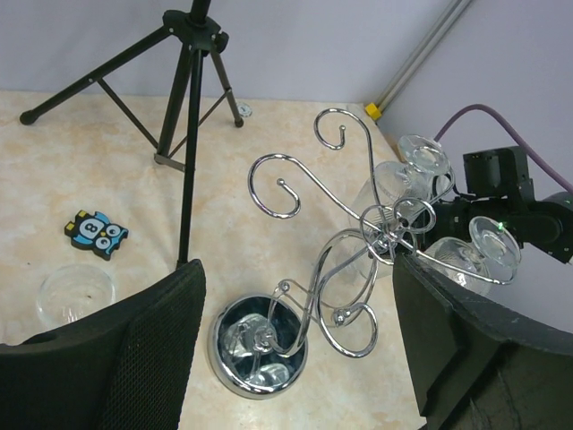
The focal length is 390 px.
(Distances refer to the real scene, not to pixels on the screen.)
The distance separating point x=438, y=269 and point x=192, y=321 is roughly 28 centimetres.
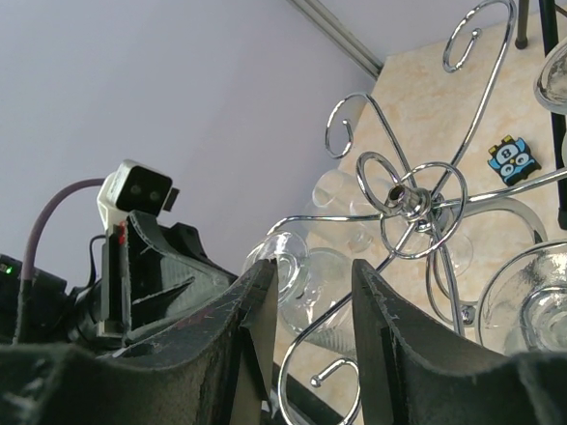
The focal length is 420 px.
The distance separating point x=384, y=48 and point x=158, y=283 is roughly 81 centimetres.
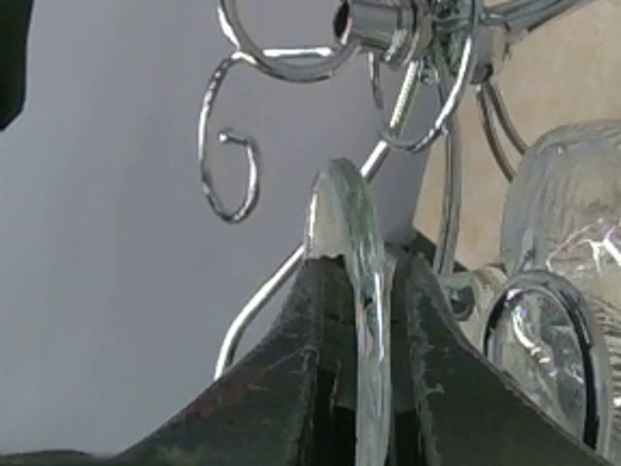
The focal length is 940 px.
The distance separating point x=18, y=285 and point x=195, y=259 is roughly 16 centimetres.
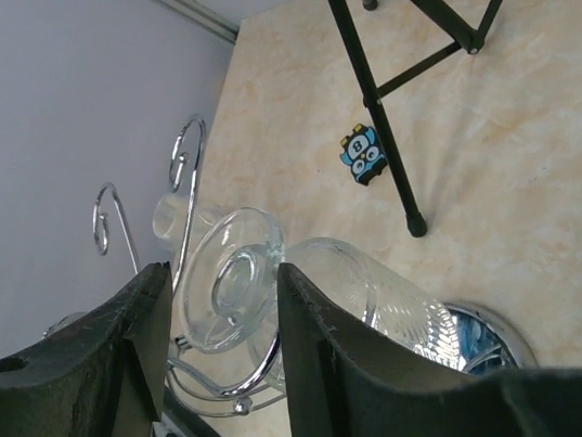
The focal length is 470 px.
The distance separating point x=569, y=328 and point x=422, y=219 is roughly 16 centimetres.
